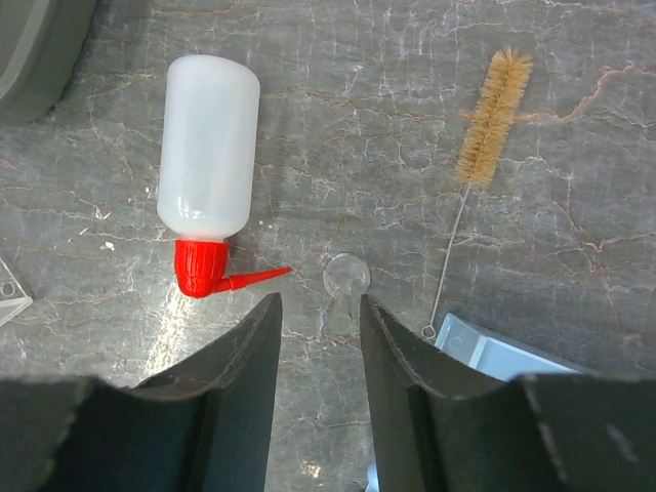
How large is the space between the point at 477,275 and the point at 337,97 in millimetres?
162

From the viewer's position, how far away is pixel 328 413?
0.29 meters

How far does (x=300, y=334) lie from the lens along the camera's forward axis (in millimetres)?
293

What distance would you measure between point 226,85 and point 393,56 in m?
0.12

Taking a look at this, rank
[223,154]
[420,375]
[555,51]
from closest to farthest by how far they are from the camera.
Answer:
[420,375], [223,154], [555,51]

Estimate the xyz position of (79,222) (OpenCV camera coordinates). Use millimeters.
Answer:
(-187, -18, 302)

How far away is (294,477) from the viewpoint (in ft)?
0.96

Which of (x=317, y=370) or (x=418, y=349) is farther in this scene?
(x=317, y=370)

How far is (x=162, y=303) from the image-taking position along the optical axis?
299 mm

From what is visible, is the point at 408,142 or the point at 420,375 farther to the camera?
the point at 408,142

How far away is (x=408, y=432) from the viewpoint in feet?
0.21

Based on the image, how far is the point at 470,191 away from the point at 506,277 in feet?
0.22

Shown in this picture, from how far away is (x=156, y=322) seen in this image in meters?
0.30

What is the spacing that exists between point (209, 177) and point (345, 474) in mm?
230

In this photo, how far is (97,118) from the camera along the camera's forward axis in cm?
30.0

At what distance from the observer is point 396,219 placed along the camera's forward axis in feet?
0.95

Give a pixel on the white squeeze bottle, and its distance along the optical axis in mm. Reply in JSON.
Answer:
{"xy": [208, 154], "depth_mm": 243}

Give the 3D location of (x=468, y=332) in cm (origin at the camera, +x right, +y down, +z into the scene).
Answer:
(8.2, 4.9, 23.0)

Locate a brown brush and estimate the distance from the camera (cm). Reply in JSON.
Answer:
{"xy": [495, 108], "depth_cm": 26.3}
